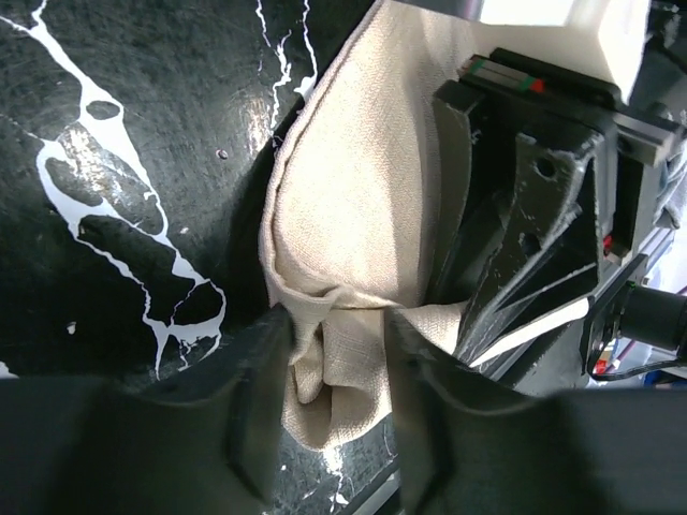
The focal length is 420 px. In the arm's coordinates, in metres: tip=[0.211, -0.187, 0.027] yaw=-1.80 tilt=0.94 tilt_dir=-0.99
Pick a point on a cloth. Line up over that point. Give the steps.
Cloth: pixel (351, 206)
Going straight down, the gripper lands at: (329, 311)
Offset right in the image ≈ 0.022 m
Offset up in the image ≈ 0.036 m
Image right, in the arm's axes = (cos(yaw), sin(yaw)) = (cos(-1.80), sin(-1.80)) = (-0.227, -0.974)
Image up, in the arm's axes = (-sin(yaw), cos(yaw)) = (0.974, -0.227)
Move = offset right × image right + offset up × image up = 0.022 × (-0.227, -0.974) + 0.036 × (0.974, -0.227) = (0.030, -0.030) m
Target = tip + move = (0.211, -0.187) + (0.030, -0.030) = (0.241, -0.217) m
Length of the move = √(0.030² + (-0.030)²) = 0.042 m
Lined up already (within 0.02 m)? 0.042 ≥ 0.02, so no
